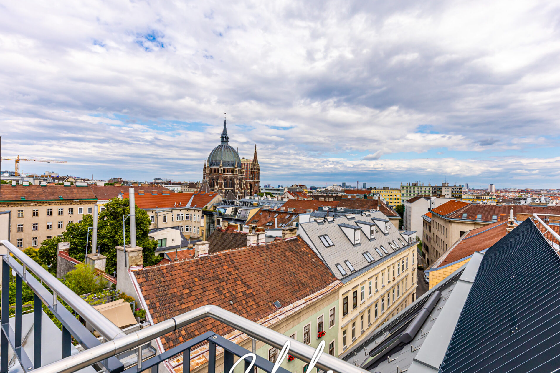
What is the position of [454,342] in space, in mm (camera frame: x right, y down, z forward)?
(2843, 2536, 4782)

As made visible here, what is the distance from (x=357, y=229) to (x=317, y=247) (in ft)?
14.9

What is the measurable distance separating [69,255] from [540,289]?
35.4 m

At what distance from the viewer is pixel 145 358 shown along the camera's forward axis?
74.4 inches

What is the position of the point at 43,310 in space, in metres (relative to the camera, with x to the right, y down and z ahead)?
(-2.09, 1.12, 3.06)

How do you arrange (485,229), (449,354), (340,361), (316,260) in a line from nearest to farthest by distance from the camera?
(340,361) < (449,354) < (316,260) < (485,229)

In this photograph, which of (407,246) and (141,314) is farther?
(407,246)

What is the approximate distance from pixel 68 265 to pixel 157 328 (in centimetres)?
2495

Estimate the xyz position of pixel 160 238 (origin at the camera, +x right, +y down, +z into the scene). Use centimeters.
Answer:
(-1197, 540, 3375)

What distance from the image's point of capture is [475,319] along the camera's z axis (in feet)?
16.1

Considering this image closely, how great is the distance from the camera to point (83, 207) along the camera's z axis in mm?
50746

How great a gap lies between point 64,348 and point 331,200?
6028 centimetres

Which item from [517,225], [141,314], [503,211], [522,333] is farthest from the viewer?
[503,211]

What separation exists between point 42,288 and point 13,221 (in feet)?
170

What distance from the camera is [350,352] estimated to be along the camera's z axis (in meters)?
10.1

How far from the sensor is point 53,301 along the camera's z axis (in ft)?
6.97

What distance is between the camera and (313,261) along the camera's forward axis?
1734cm

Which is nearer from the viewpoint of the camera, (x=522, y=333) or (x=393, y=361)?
(x=522, y=333)

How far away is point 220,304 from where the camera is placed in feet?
39.0

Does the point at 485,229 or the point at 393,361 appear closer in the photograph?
the point at 393,361

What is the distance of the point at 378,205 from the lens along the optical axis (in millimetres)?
54187

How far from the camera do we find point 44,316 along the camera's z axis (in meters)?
3.43

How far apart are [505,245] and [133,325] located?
38.6ft
